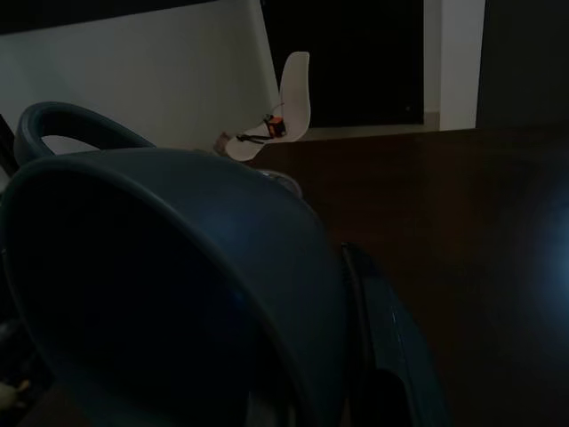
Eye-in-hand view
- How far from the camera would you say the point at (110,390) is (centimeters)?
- 9.4 centimetres.
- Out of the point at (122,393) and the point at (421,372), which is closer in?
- The point at (421,372).
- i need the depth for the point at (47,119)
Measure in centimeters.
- 8.9 centimetres.
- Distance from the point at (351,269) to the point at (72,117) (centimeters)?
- 8.5 centimetres.
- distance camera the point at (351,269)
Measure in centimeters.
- 8.4 centimetres.
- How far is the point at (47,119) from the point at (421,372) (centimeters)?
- 10.3 centimetres.
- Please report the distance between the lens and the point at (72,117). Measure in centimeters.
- 9.8 centimetres.
